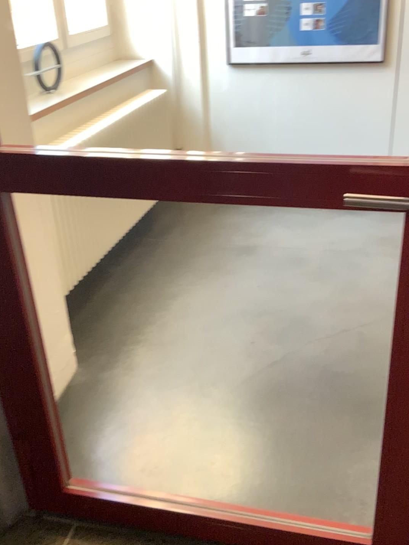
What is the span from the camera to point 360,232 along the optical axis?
347 centimetres

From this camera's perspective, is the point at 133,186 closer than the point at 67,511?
Yes

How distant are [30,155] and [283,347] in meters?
1.53

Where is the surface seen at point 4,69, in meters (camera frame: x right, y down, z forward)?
(-0.60, -0.61, 1.86)

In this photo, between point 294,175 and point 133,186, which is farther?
point 133,186

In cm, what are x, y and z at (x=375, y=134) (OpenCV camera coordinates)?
(102, -82, 364)

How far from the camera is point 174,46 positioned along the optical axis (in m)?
3.79

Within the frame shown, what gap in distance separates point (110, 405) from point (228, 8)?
8.07 feet

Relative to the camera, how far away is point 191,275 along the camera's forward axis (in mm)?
3153

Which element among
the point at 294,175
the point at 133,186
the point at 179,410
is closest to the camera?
the point at 294,175

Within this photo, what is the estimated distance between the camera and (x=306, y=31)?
353cm

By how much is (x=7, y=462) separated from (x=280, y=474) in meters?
0.82

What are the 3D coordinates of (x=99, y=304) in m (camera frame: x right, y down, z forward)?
(-0.50, 0.15, 2.95)

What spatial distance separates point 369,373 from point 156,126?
6.71ft

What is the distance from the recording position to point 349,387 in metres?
2.29

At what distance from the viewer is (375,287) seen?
293cm

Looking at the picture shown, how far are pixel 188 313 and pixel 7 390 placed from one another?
1279 millimetres

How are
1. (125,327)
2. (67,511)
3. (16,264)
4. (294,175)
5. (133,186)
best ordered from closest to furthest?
(294,175) < (133,186) < (16,264) < (67,511) < (125,327)

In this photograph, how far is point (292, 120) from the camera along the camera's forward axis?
3820 mm

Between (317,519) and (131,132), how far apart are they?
2360 millimetres

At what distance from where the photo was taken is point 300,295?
9.57 feet

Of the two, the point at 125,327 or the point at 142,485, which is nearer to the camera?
the point at 142,485

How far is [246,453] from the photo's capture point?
202cm
